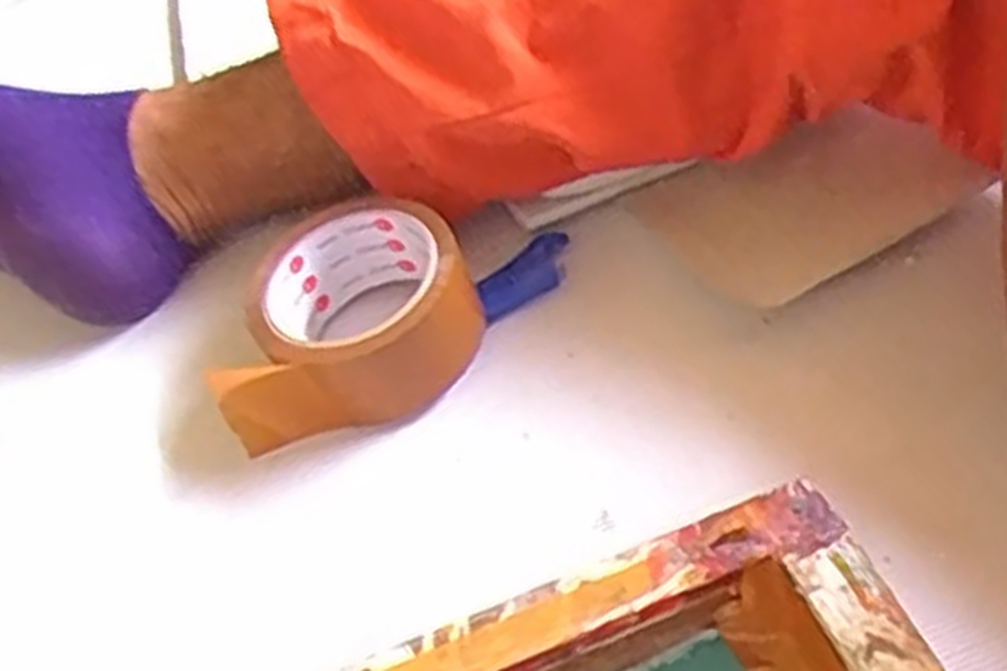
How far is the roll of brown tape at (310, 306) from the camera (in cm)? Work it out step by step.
Endpoints: (207, 381), (471, 274)
Real size: about 13.2 cm
Size in the image = sqrt((471 - 207)^2 + (381 - 274)^2) = 285 px
Focal length: about 1150 px
Depth = focal length * real size / size in the image = 1150 * 13.2 / 285 = 53.3 cm
